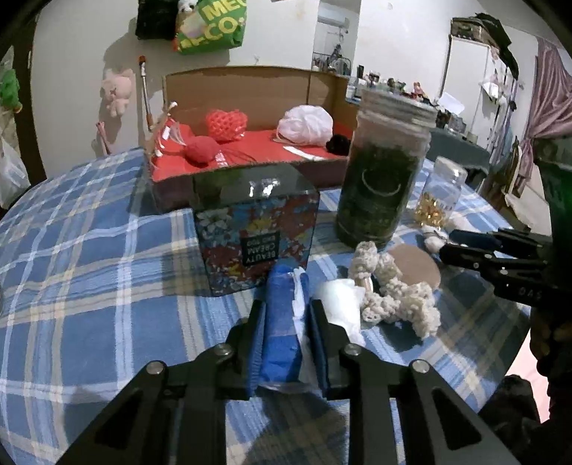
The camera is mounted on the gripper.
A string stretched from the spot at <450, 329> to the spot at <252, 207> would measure 16.3 cm.
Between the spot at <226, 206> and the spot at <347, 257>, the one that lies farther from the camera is the spot at <347, 257>.
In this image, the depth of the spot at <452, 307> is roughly 14.2 cm.
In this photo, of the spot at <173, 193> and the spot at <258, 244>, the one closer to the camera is the spot at <258, 244>.
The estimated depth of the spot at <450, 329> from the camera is 12.6 cm.
